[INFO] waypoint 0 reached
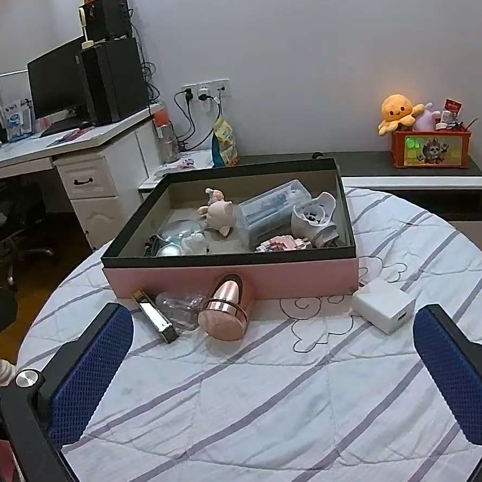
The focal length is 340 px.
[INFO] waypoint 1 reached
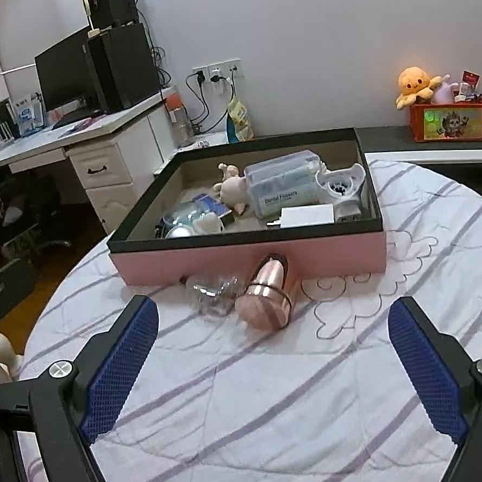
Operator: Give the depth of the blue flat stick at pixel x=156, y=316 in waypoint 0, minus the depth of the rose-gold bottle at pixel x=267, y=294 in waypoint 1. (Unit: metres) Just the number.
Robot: 0.05
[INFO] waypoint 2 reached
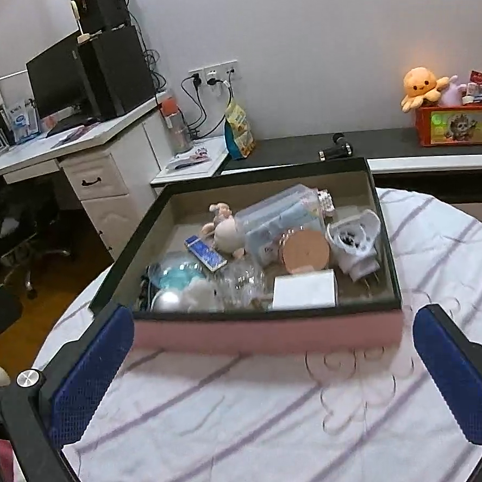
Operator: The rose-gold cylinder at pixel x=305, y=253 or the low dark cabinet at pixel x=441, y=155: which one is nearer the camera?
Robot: rose-gold cylinder
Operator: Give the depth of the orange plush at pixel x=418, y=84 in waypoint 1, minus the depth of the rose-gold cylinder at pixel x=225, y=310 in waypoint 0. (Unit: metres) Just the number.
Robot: 0.85
